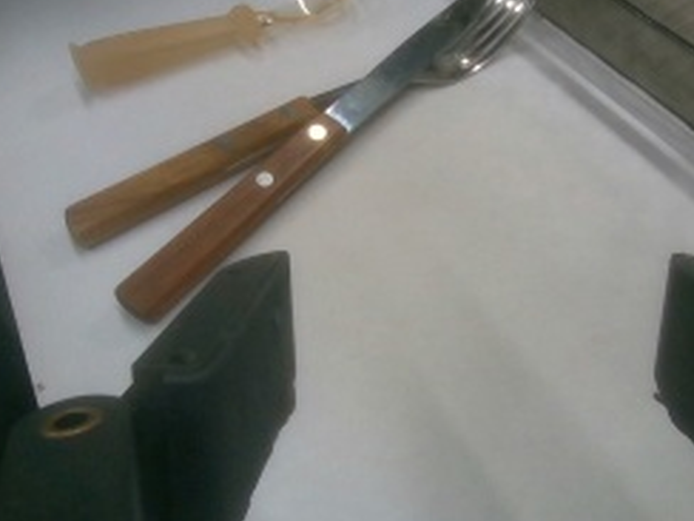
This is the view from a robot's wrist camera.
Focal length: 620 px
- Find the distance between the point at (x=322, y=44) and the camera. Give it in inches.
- 10.9 in or so.
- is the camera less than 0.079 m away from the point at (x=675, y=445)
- No
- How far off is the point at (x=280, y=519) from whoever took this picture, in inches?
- 6.7 in, roughly.
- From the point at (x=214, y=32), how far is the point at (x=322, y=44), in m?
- About 0.048 m.
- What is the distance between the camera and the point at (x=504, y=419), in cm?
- About 17.5 cm.
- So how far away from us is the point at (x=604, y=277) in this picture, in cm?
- Close to 19.3 cm.
